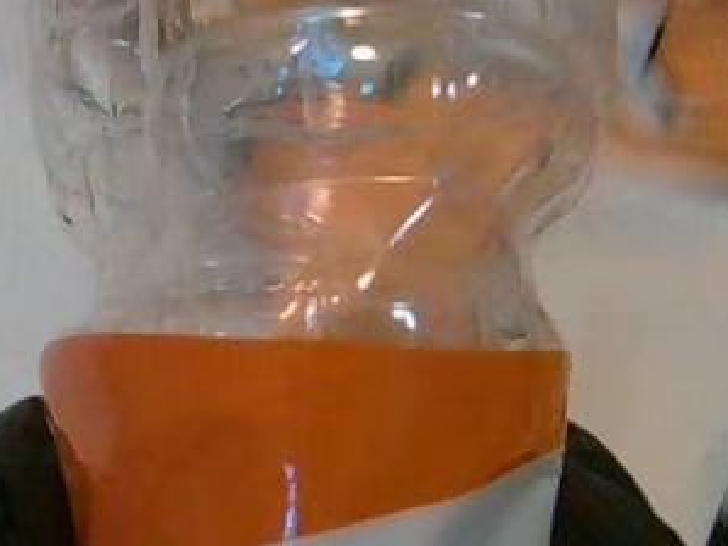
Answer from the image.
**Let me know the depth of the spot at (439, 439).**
66 mm

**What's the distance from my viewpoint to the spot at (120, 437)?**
68 mm

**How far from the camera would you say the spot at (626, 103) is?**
357 mm

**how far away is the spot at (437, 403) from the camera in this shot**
66 mm

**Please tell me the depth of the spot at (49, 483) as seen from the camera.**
71 mm

